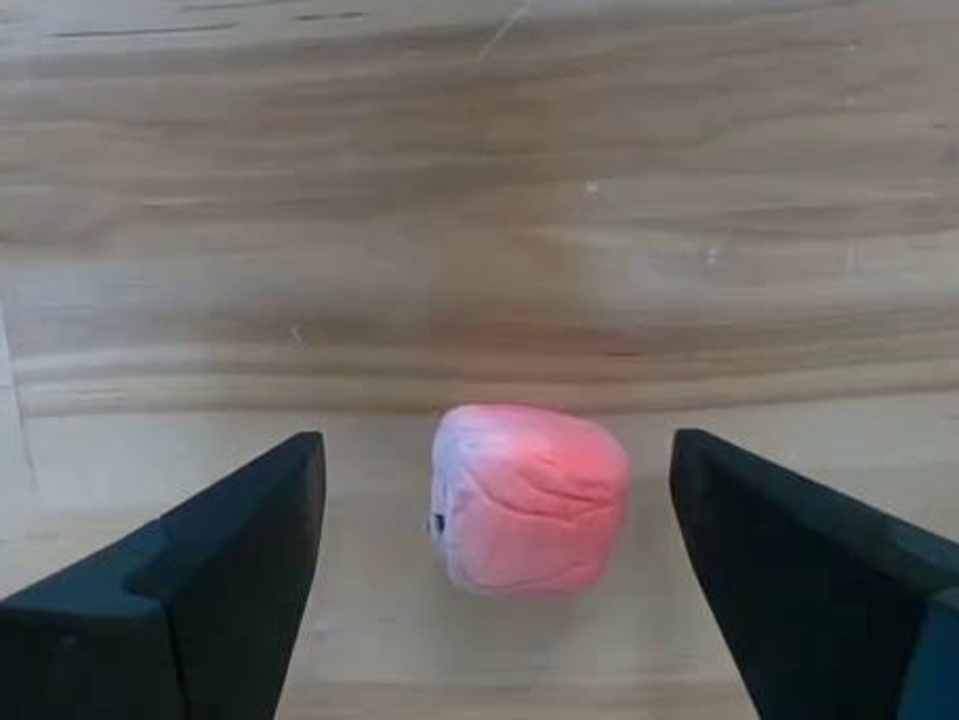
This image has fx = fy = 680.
The pink berry at column 531, row 497 is approximately 2.9 cm in width.
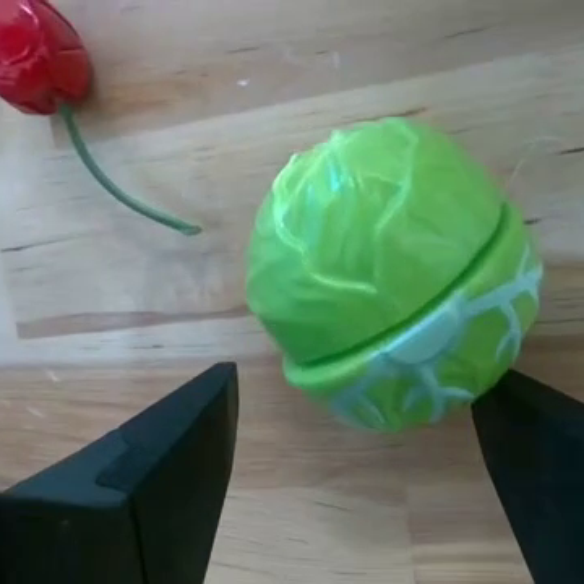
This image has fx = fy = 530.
The green lettuce-like ball at column 390, row 276 is approximately 4.3 cm in width.
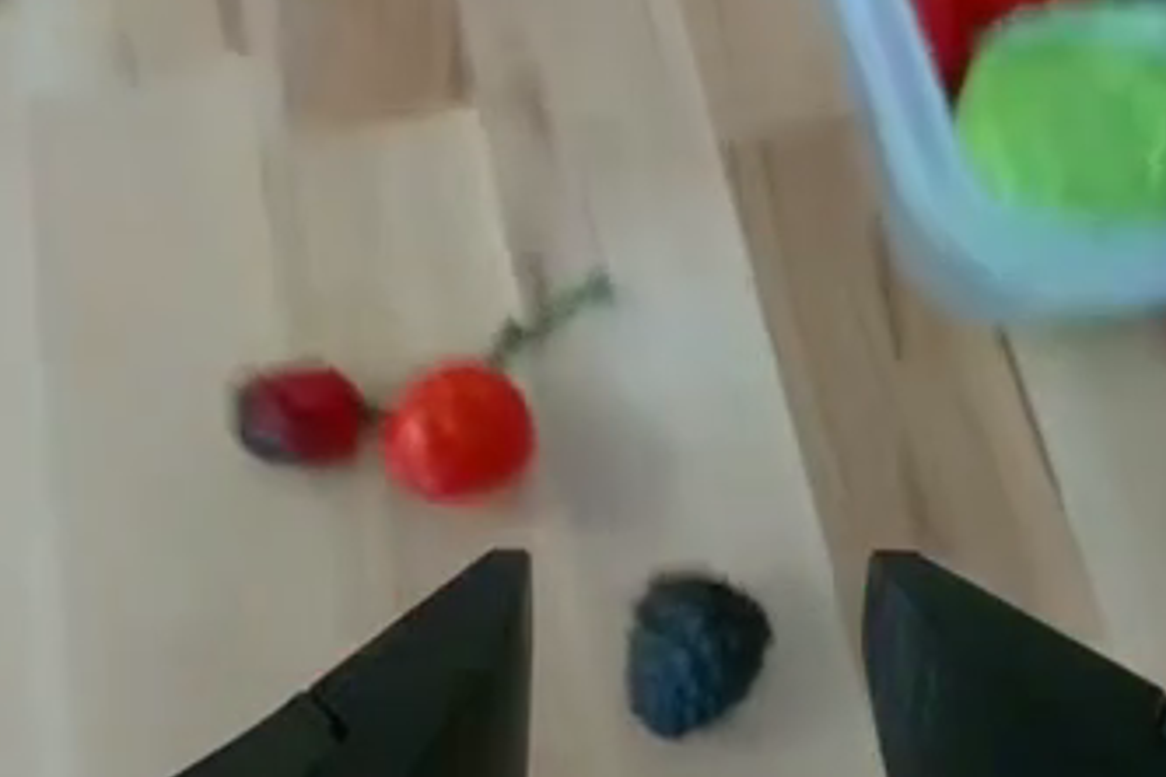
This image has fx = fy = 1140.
The dark berry at column 698, row 652 is approximately 2.1 cm in width.
